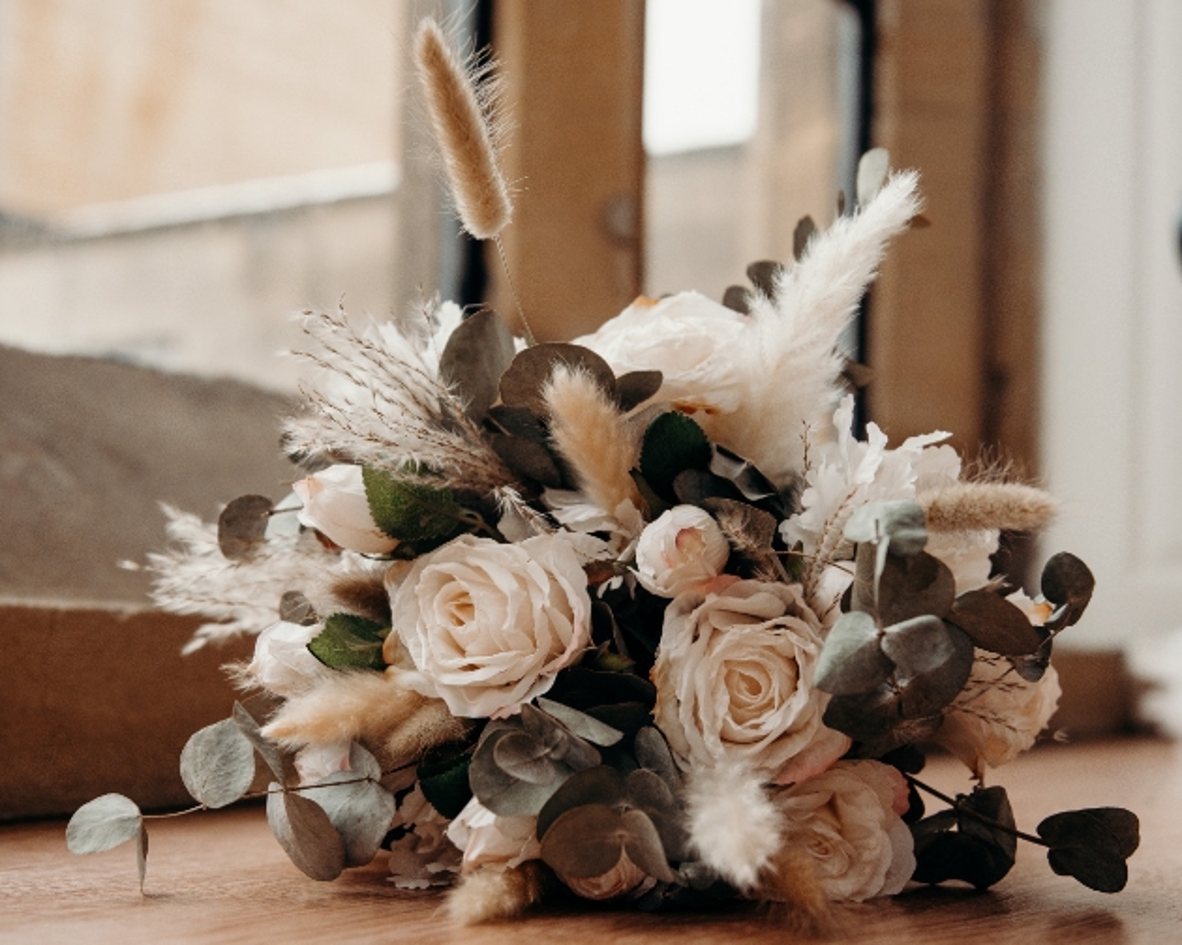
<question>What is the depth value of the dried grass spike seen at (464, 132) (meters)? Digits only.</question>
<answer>0.668</answer>
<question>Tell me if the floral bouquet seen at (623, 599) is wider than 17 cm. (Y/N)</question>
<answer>Y</answer>
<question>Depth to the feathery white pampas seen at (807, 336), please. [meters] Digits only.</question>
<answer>0.663</answer>
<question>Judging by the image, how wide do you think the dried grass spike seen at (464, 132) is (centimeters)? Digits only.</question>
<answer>2.2</answer>
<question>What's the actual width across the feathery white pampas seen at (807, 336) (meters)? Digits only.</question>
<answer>0.036</answer>
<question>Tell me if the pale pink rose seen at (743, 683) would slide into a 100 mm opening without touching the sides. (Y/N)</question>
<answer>Y</answer>
